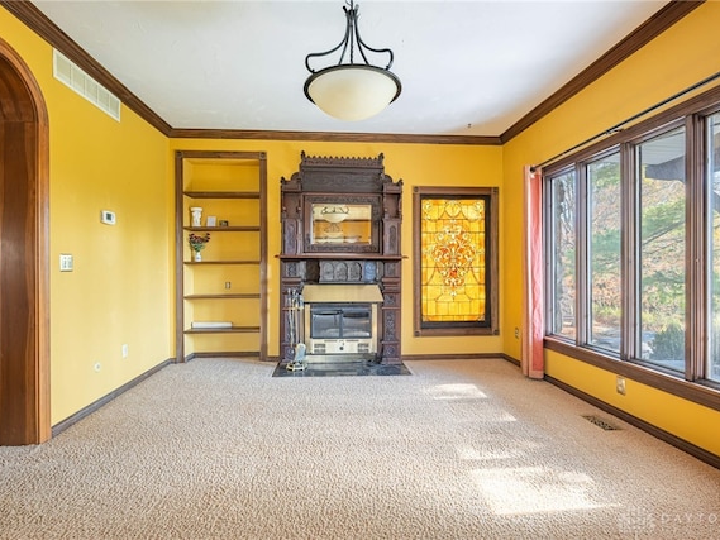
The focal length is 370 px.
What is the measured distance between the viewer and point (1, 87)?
2.35 m

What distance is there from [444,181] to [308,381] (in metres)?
3.00

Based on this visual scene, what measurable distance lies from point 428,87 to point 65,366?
3.78m

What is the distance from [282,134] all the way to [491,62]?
2.57 metres

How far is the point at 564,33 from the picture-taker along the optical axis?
267 cm

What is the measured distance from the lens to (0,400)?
95.4 inches

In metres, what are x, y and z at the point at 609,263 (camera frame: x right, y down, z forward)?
(2.13, -0.05, 3.22)

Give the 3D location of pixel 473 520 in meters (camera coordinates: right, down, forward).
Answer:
(0.53, 1.17, 1.74)

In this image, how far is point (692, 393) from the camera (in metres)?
2.33

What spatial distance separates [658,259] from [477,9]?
215 cm

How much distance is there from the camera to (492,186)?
4.90 meters

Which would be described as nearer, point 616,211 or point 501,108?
point 616,211

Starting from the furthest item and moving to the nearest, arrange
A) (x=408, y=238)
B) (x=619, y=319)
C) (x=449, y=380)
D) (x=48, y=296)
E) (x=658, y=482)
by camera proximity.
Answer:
(x=408, y=238), (x=449, y=380), (x=619, y=319), (x=48, y=296), (x=658, y=482)

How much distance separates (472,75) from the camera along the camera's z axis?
3.25 meters

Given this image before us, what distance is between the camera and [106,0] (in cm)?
230

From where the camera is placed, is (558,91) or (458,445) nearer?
(458,445)

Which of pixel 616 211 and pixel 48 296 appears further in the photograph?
pixel 616 211

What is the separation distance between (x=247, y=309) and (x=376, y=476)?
3.27 meters

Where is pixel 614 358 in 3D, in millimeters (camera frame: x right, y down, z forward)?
(2048, 715, 3041)

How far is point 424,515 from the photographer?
1.77 meters

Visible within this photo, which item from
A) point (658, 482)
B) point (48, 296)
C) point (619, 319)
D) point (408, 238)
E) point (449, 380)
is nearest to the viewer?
point (658, 482)

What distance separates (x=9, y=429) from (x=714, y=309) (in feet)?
15.0

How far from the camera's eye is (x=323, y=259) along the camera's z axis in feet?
15.0
